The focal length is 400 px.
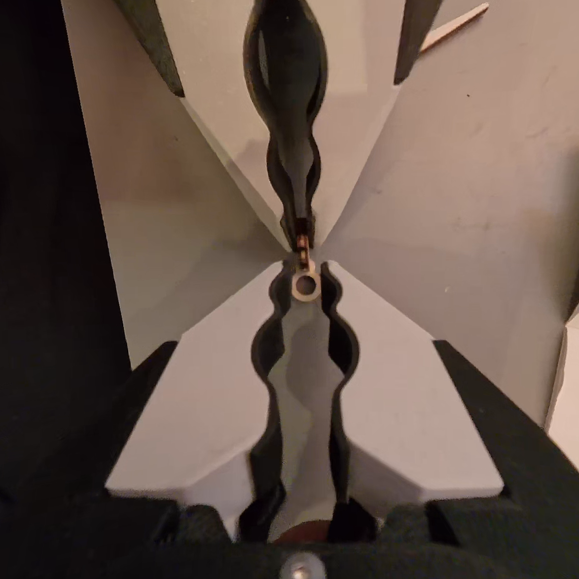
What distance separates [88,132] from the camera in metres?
0.176

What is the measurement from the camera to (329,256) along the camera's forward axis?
163 mm

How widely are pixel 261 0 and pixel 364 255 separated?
9.3cm

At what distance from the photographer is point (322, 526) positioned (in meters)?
0.160

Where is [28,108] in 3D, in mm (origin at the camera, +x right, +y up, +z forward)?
(-120, 84, 194)

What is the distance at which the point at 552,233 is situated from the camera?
0.506 feet

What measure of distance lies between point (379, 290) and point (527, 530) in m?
0.111

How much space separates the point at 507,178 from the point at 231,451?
151mm

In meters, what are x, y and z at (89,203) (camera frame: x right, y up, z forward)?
(-0.098, 0.042, 0.203)

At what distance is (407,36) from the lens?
0.101 m

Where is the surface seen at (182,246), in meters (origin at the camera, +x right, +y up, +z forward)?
(-0.044, 0.018, 0.171)

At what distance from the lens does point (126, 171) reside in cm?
17.4

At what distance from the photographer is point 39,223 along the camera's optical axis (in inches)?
7.95

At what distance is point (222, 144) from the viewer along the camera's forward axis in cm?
12.3

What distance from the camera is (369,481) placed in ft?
0.225
